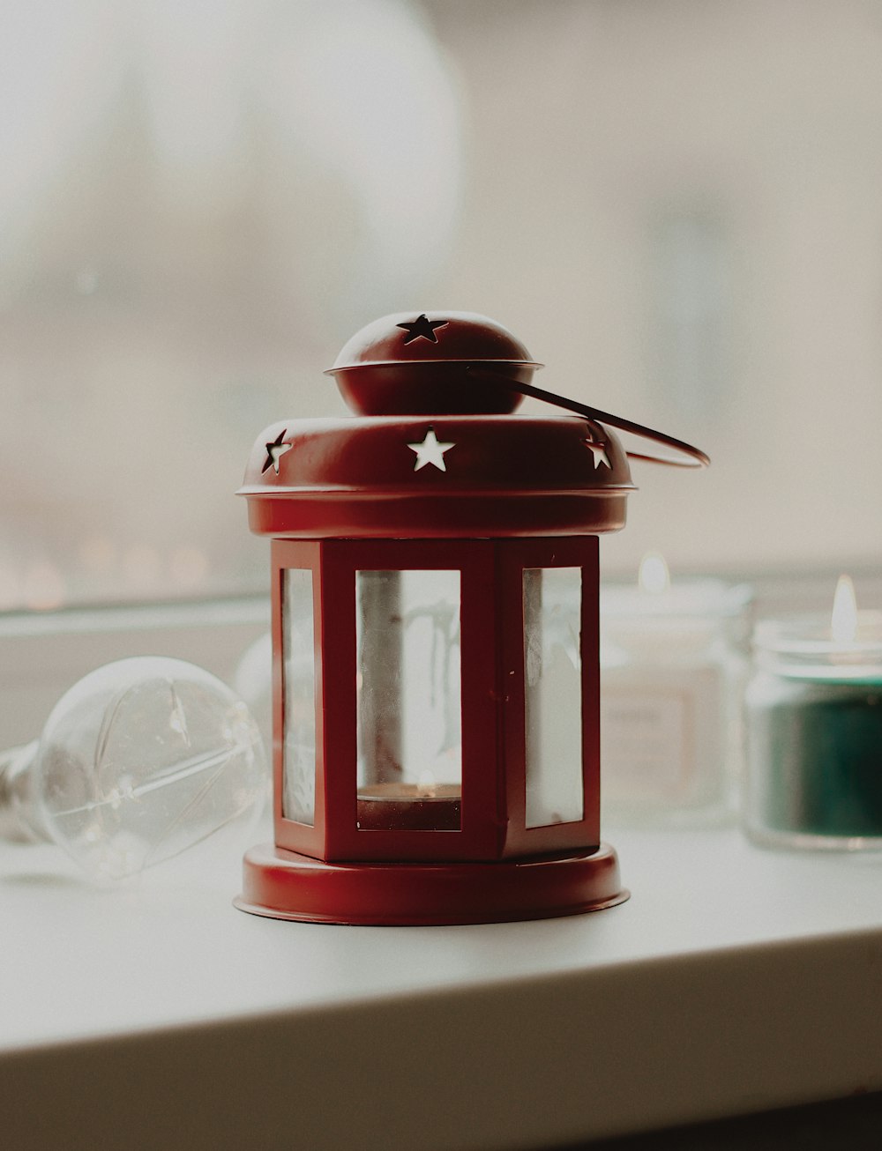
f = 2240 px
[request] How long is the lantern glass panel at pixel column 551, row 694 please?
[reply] 0.07 metres
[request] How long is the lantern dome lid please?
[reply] 0.05 metres
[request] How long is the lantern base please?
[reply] 0.10 metres
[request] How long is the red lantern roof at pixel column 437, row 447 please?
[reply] 0.09 metres
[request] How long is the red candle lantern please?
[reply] 0.15 metres
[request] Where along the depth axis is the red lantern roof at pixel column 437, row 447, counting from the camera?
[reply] 0.55 metres
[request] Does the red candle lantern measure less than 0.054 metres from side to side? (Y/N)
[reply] N
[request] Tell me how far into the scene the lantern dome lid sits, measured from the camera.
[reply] 0.56 metres
